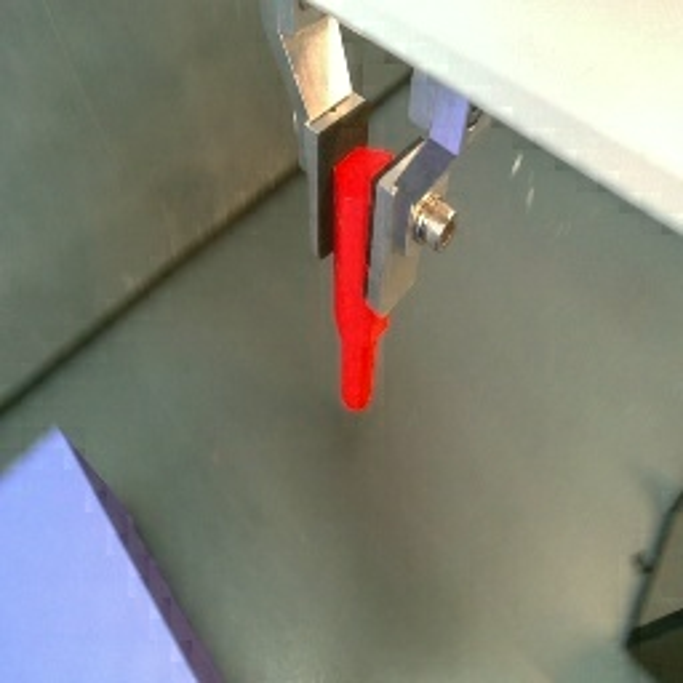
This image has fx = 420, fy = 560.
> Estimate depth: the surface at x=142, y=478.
0.206 m
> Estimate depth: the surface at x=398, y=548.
0.189 m
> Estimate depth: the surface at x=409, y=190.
0.113 m
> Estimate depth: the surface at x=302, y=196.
0.303 m
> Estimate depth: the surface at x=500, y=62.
0.064 m
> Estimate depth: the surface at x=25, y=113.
0.220 m
